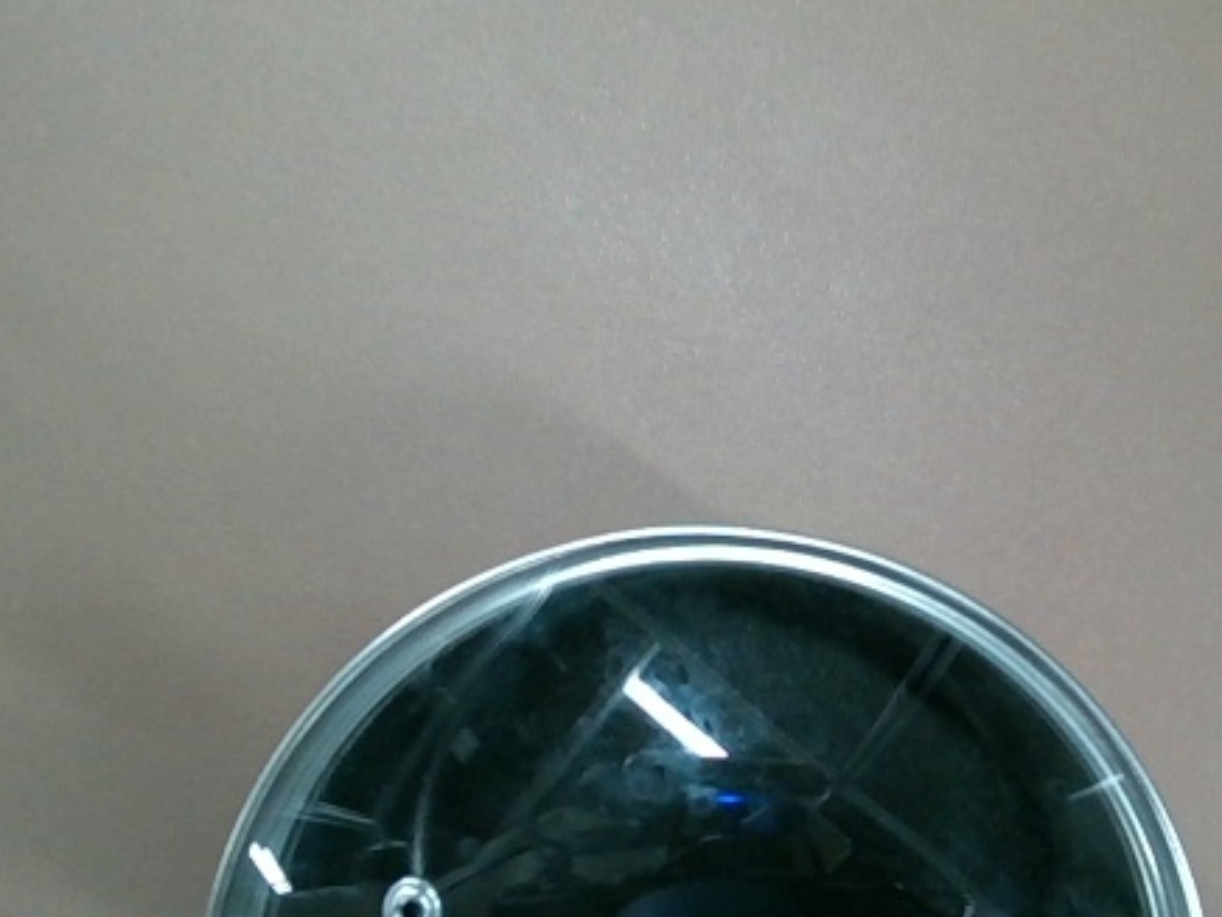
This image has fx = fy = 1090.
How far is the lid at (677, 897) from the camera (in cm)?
18.7
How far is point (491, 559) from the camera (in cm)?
26.5
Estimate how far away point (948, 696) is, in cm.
19.0
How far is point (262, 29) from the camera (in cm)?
25.4
